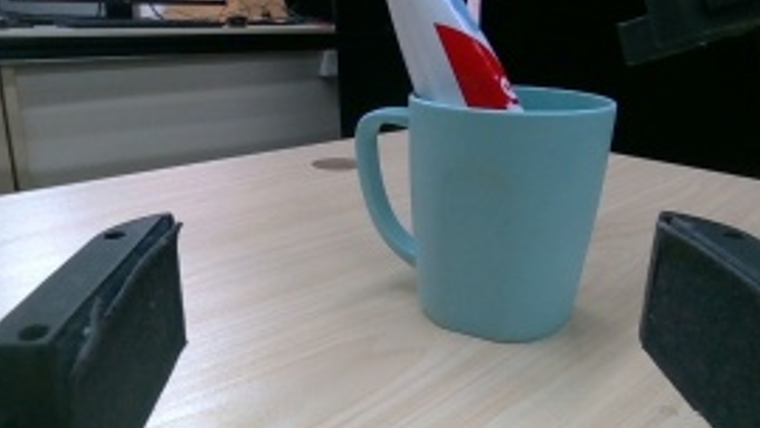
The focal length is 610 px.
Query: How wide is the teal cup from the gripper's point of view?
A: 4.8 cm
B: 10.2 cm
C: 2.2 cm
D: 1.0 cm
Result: B
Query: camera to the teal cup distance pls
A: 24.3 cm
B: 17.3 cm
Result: A
